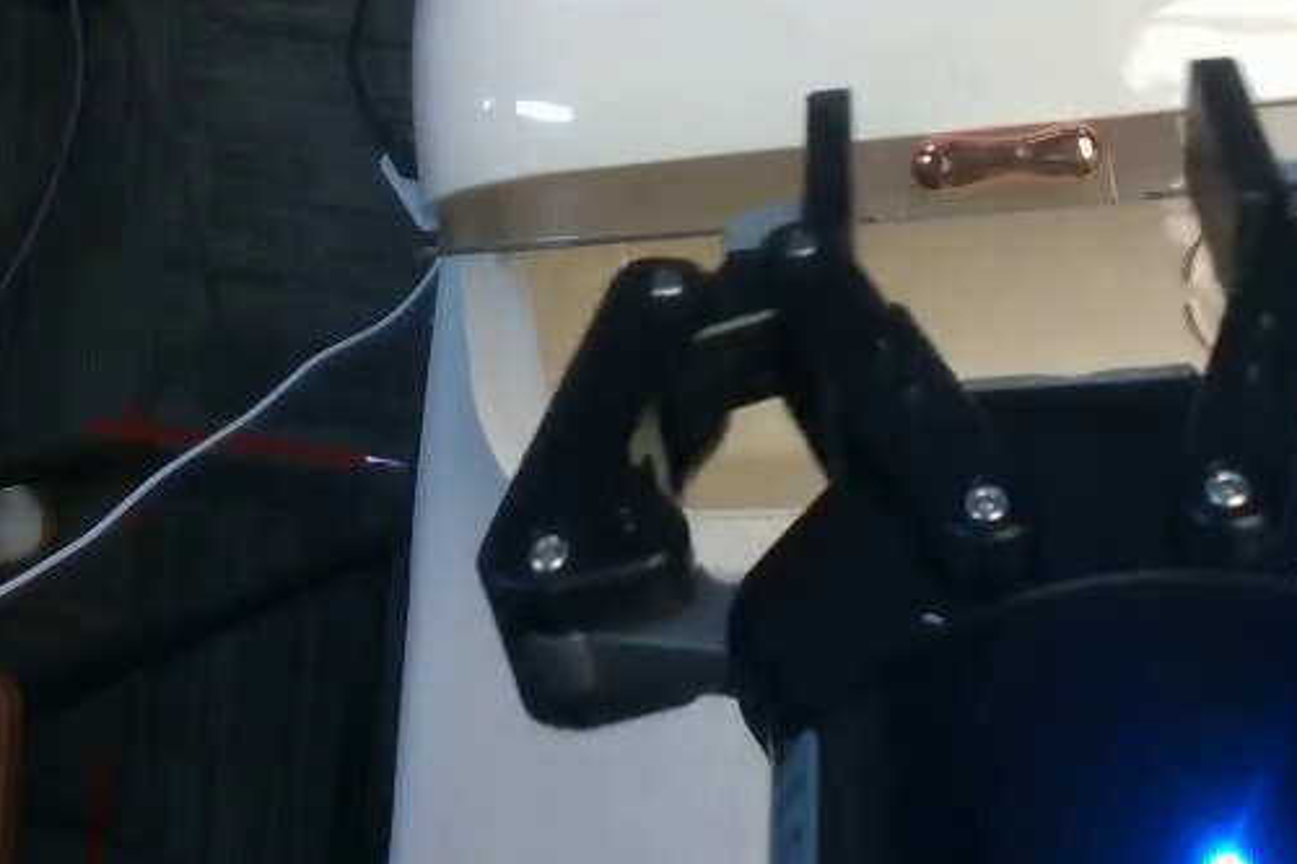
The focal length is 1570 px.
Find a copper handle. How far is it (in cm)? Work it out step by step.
Pixel: (1007, 156)
Edge pixels: (911, 165), (1102, 148)
Size in the image = sqrt((1102 - 911)**2 + (165 - 148)**2) = 192 px
True size ~ 4.5 cm
Distance from the camera = focal length * true size / size in the image = 1570 * 4.5 / 192 = 36.8 cm
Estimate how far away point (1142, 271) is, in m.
0.599
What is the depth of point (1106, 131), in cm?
36.5
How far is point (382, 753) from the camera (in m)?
1.519
